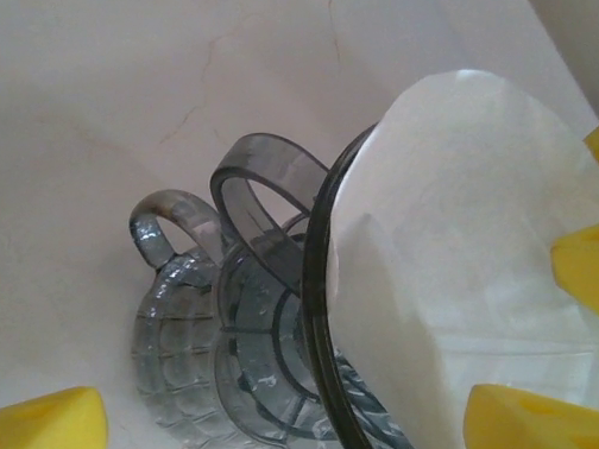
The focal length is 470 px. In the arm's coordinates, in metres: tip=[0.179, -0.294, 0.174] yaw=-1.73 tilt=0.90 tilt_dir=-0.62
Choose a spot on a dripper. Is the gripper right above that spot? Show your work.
Dripper: at (315, 308)
Spot straight below the gripper: (285, 409)
Offset right in the picture ≈ 0.000 m
Offset up in the picture ≈ 0.018 m
Picture right, in the arm's axes = (cos(yaw), sin(yaw)) = (cos(-1.73), sin(-1.73)) = (-0.159, -0.987)
Picture up, in the arm's axes = (-sin(yaw), cos(yaw)) = (0.987, -0.159)
Move = offset right × picture right + offset up × picture up = 0.000 × (-0.159, -0.987) + 0.018 × (0.987, -0.159) = (0.018, -0.003) m
Goal = tip + move = (0.179, -0.294) + (0.018, -0.003) = (0.197, -0.297) m
Length of the move = √(0.018² + (-0.003)²) = 0.018 m
Lined up (within 0.02 m)? 0.018 < 0.02, so yes
